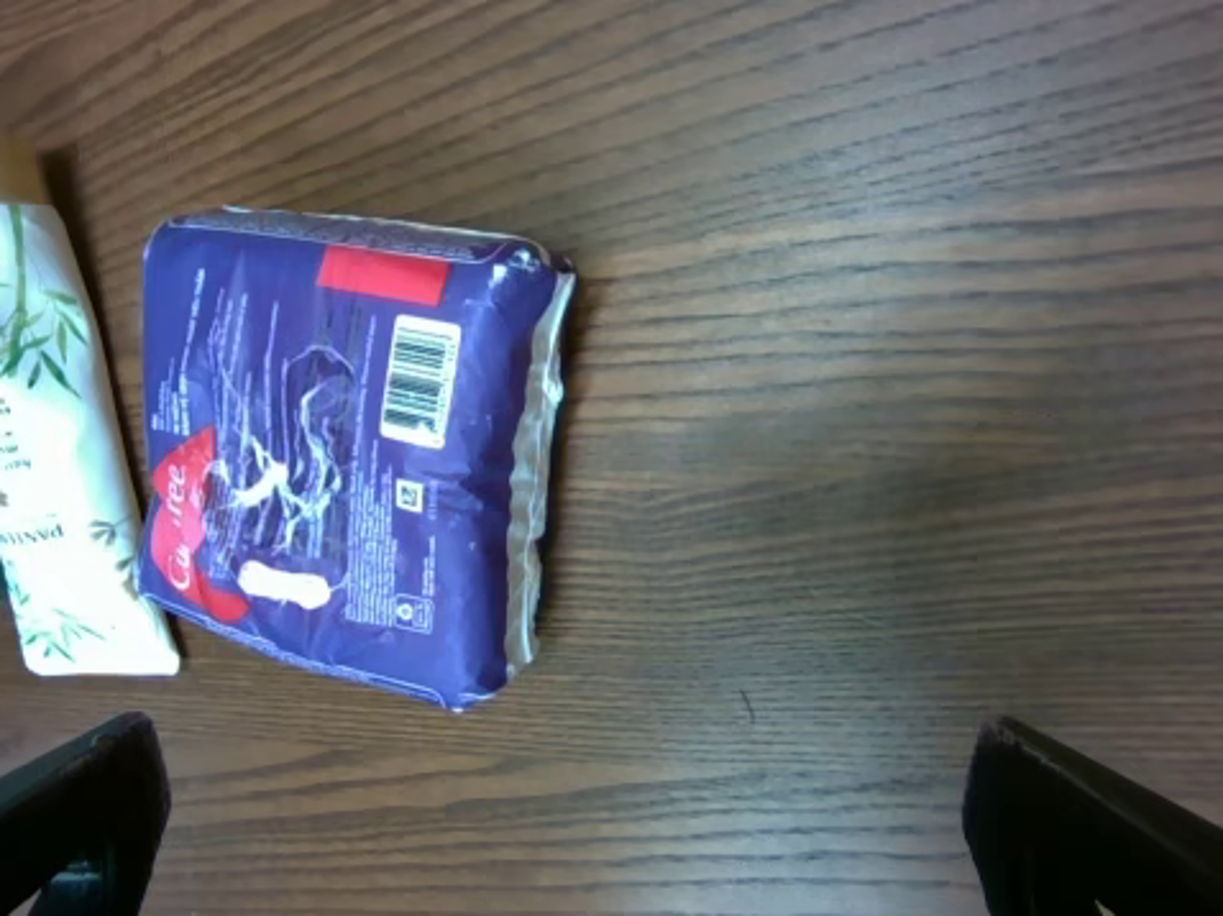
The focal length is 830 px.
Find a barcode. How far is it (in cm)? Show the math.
Pixel: (423, 362)
Edges: (409, 442), (430, 320)
Span in the image = sqrt((430 - 409)**2 + (442 - 320)**2) = 124 px
Physical span ~ 3.2 cm
Depth = focal length * physical span / span in the image = 830 * 3.2 / 124 = 21.4 cm
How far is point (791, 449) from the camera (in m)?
0.243
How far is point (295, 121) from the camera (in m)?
0.287
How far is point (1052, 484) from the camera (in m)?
0.221
